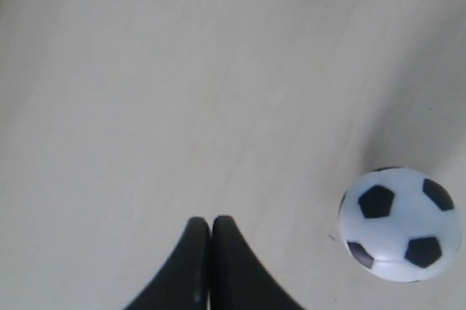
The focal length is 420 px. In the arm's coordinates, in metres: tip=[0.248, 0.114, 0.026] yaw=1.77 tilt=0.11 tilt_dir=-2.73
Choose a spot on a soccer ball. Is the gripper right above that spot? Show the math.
Soccer ball: at (401, 229)
Going straight down, the gripper lands at: (213, 198)
Offset right in the picture ~ 0.052 m
Offset up in the picture ~ 0.007 m (as if seen from straight overhead; perspective puts the point's pixel below the landing spot)
Picture right, in the arm's axes = (cos(yaw), sin(yaw)) = (cos(1.77), sin(1.77)) = (-0.198, 0.980)
Picture up, in the arm's axes = (-sin(yaw), cos(yaw)) = (-0.980, -0.198)
Move = offset right * picture right + offset up * picture up = 0.052 * (-0.198, 0.980) + 0.007 * (-0.980, -0.198) = (-0.017, 0.050) m
Goal = tip + move = (0.248, 0.114) + (-0.017, 0.050) = (0.231, 0.164) m
Length of the move = sqrt((-0.017)**2 + 0.050**2) = 0.053 m
Lined up (within 0.02 m)? 0.053 >= 0.02, so no
